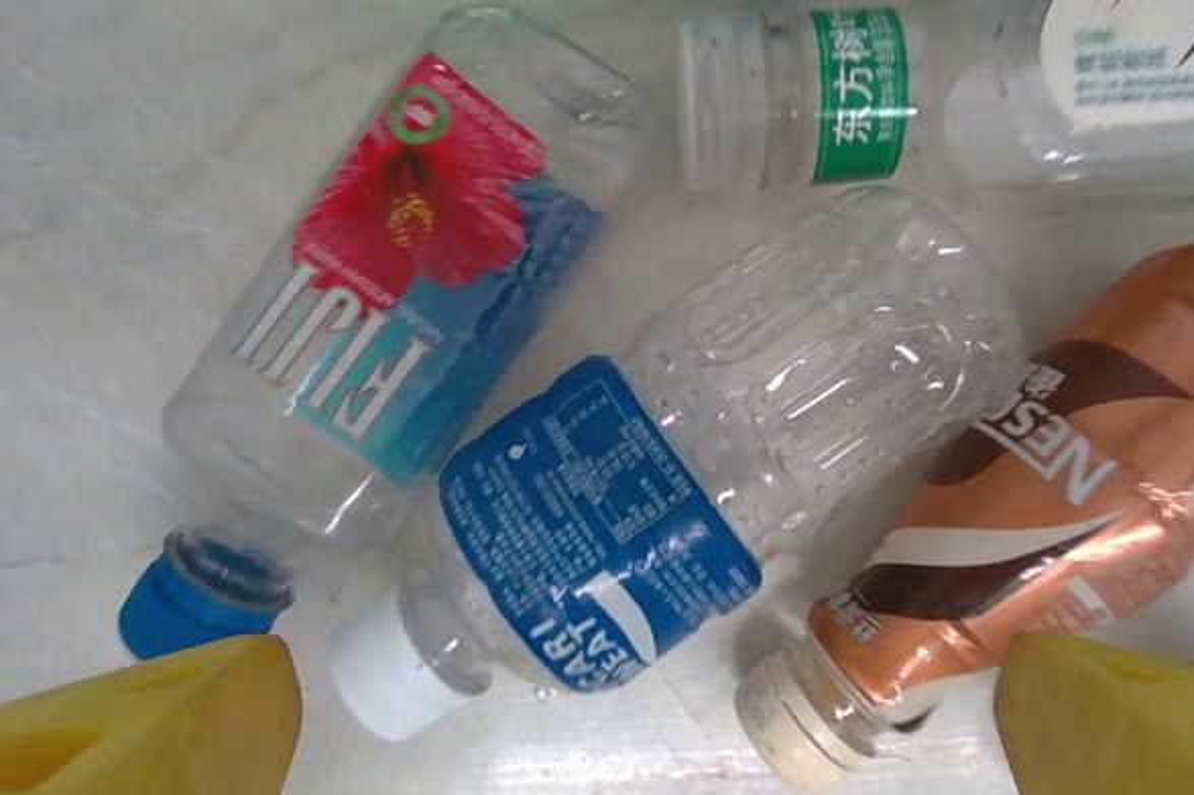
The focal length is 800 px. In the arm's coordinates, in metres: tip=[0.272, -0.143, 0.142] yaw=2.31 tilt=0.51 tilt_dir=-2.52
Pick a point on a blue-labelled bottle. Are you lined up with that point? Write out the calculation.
Blue-labelled bottle: at (611, 517)
Going straight down, the gripper lands at: (622, 578)
Gap right in the image: about -0.002 m
Gap up in the image: about 0.011 m
Image right, in the arm's axes = (cos(yaw), sin(yaw)) = (cos(2.31), sin(2.31)) = (-0.674, 0.739)
Image up, in the arm's axes = (-sin(yaw), cos(yaw)) = (-0.739, -0.674)
Move = gap right * image right + gap up * image up = -0.002 * (-0.674, 0.739) + 0.011 * (-0.739, -0.674) = (-0.007, -0.009) m
Goal = tip + move = (0.272, -0.143) + (-0.007, -0.009) = (0.265, -0.152) m
Distance to move = sqrt((-0.007)^2 + (-0.009)^2) = 0.011 m
Lined up (within 0.02 m)? 0.011 < 0.02, so yes
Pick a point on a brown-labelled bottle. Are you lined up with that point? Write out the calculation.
Brown-labelled bottle: at (1038, 497)
Going straight down, the gripper lands at: (622, 578)
Gap right in the image: about 0.088 m
Gap up in the image: about 0.013 m
Image right, in the arm's axes = (cos(yaw), sin(yaw)) = (cos(2.31), sin(2.31)) = (-0.674, 0.739)
Image up, in the arm's axes = (-sin(yaw), cos(yaw)) = (-0.739, -0.674)
Move = gap right * image right + gap up * image up = 0.088 * (-0.674, 0.739) + 0.013 * (-0.739, -0.674) = (-0.069, 0.056) m
Goal = tip + move = (0.272, -0.143) + (-0.069, 0.056) = (0.203, -0.087) m
Distance to move = sqrt((-0.069)^2 + 0.056^2) = 0.089 m
Lined up (within 0.02 m)? 0.089 >= 0.02, so no
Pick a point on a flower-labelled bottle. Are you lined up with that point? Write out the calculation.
Flower-labelled bottle: at (397, 291)
Going straight down, the gripper lands at: (622, 578)
Gap right in the image: about -0.045 m
Gap up in the image: about 0.056 m
Image right, in the arm's axes = (cos(yaw), sin(yaw)) = (cos(2.31), sin(2.31)) = (-0.674, 0.739)
Image up, in the arm's axes = (-sin(yaw), cos(yaw)) = (-0.739, -0.674)
Move = gap right * image right + gap up * image up = -0.045 * (-0.674, 0.739) + 0.056 * (-0.739, -0.674) = (-0.011, -0.071) m
Goal = tip + move = (0.272, -0.143) + (-0.011, -0.071) = (0.261, -0.214) m
Distance to move = sqrt((-0.011)^2 + (-0.071)^2) = 0.072 m
Lined up (within 0.02 m)? 0.072 >= 0.02, so no
